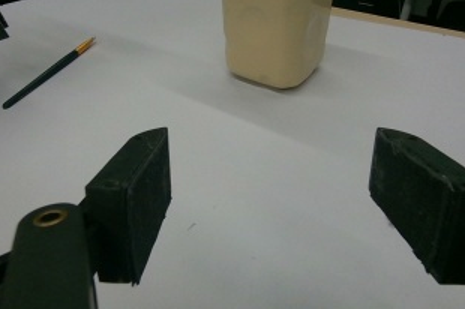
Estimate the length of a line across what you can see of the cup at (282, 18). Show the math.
Real size ≈ 9.6 cm
Endpoints: (224, 18), (329, 18)
Size in pixels = 329 - 224 = 105 px
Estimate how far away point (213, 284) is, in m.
0.169
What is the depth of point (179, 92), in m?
0.316
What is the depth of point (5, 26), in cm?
30.5
